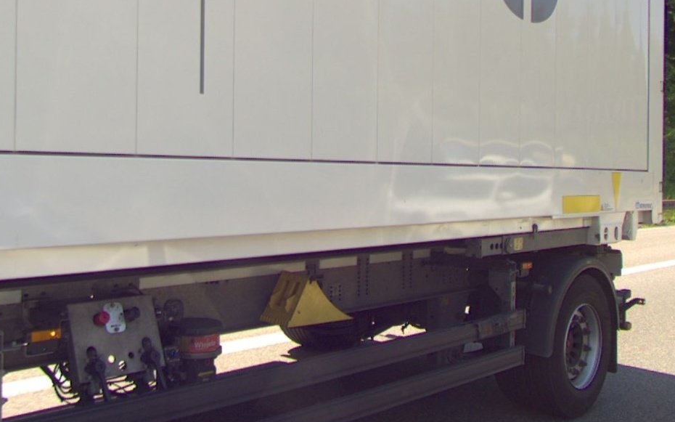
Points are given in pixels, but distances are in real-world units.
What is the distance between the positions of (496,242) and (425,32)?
4.20ft

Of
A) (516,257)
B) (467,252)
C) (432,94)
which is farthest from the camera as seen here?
(516,257)

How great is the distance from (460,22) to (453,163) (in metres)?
0.66

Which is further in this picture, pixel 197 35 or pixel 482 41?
pixel 482 41

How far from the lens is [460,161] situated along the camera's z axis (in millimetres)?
3577

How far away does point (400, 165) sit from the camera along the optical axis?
128 inches

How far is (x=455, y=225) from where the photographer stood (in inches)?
145

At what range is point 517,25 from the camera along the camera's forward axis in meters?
3.96

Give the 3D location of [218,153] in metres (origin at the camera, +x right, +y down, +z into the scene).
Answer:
(-0.42, -0.19, 2.48)

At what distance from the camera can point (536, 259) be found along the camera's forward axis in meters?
4.86

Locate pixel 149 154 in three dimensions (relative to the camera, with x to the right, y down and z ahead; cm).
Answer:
(-61, -18, 226)

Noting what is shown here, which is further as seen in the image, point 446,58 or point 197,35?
point 446,58

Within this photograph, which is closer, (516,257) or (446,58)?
(446,58)

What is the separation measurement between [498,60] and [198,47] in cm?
195

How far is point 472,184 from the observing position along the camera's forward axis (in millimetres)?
3709

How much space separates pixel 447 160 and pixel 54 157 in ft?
6.52

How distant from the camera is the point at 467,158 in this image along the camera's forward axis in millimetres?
3674

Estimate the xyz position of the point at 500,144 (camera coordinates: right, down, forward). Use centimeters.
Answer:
(84, -34, 389)

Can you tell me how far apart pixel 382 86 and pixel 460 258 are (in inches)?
73.1

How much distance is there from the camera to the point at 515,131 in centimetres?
399

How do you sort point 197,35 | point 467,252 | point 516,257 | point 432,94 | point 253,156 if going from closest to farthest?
point 197,35, point 253,156, point 432,94, point 467,252, point 516,257

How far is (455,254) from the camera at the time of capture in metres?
4.64

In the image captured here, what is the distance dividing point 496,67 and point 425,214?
941 mm
